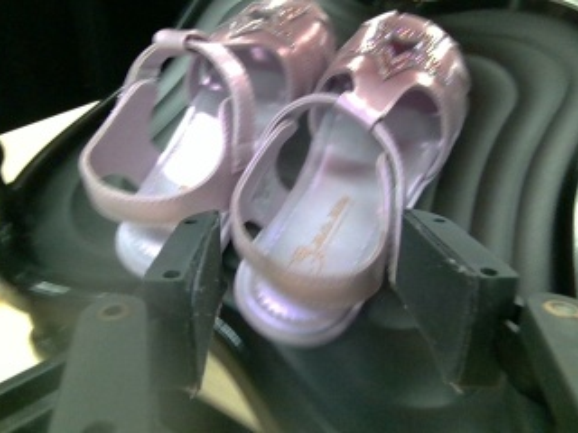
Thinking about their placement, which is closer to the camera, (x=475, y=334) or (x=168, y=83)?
(x=475, y=334)

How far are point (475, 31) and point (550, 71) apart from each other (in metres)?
0.051

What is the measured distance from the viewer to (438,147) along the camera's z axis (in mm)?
189

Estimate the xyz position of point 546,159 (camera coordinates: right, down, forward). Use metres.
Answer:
(0.129, -0.029, 0.201)

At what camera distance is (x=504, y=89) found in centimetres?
23.0

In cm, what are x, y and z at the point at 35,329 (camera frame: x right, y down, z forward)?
(-16.0, 7.1, 24.1)

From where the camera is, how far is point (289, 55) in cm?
19.2

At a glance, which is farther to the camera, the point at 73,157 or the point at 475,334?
the point at 73,157

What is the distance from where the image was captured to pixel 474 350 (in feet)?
0.256

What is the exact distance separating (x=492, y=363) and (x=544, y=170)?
155 mm

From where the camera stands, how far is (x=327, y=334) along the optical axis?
0.503ft

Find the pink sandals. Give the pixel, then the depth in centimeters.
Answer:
(282, 170), 18.5 centimeters

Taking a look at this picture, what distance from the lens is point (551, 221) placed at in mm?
182

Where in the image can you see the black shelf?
(517, 127)

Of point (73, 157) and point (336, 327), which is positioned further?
point (73, 157)

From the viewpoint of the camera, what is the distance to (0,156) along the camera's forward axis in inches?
7.02

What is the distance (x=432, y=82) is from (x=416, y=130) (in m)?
0.023

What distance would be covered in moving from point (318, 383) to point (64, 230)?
0.146 m

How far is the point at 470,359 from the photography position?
3.09 inches
